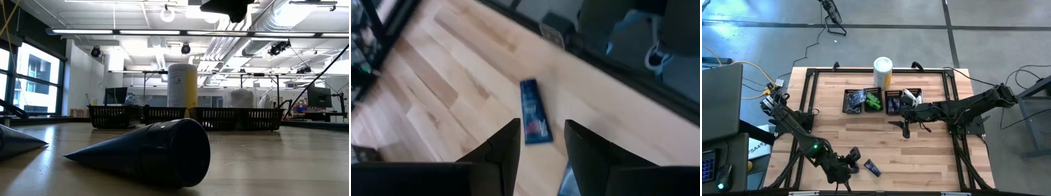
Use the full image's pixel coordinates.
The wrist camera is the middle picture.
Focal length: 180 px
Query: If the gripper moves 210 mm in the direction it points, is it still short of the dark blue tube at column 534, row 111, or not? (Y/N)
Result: N
